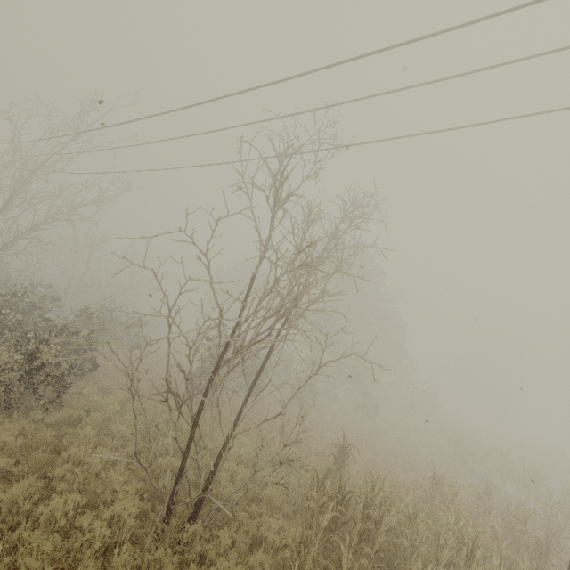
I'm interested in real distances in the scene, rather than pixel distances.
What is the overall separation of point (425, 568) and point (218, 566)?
4.30 meters

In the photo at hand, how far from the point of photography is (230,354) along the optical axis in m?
20.3

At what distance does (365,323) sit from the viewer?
1155 inches

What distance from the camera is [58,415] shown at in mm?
8492

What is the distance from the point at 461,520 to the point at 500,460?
641 inches

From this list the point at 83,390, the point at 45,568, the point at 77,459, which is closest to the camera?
the point at 45,568

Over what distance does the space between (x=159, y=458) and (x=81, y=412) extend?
4044 millimetres

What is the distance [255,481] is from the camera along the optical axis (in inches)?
355

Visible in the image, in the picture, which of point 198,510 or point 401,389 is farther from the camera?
point 401,389

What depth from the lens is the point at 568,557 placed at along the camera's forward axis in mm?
9117

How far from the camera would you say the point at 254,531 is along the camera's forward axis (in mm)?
6566

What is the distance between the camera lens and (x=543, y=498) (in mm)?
16812

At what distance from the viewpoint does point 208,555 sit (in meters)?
5.52

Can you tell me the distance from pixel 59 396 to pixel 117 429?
9.50 feet

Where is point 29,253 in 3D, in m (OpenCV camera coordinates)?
(-15.21, -1.88, 16.98)

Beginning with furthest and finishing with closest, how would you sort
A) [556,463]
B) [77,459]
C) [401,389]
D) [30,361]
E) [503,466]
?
1. [401,389]
2. [556,463]
3. [503,466]
4. [30,361]
5. [77,459]

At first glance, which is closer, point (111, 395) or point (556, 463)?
point (111, 395)

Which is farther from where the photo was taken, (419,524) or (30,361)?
(30,361)

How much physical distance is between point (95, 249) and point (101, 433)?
2417 centimetres

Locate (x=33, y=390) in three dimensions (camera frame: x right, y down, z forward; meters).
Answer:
(-7.92, 3.32, 8.98)
